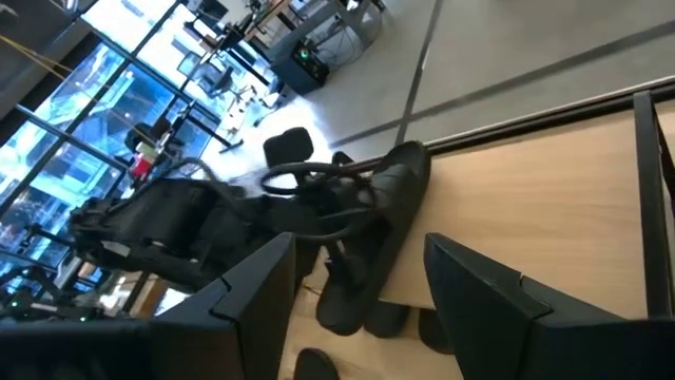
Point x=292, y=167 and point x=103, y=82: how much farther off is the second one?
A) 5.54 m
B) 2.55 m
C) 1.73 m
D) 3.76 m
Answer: D) 3.76 m
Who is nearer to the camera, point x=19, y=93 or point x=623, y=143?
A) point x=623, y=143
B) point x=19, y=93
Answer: A) point x=623, y=143
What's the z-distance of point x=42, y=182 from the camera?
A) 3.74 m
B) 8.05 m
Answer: A) 3.74 m
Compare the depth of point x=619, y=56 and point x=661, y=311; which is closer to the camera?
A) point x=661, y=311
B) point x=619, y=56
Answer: A) point x=661, y=311
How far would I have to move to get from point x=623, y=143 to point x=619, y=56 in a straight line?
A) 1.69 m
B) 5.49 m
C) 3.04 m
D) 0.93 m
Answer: A) 1.69 m
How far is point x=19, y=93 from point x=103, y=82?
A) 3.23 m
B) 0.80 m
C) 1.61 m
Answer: B) 0.80 m
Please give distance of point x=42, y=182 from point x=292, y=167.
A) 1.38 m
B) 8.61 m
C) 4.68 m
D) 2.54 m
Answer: C) 4.68 m
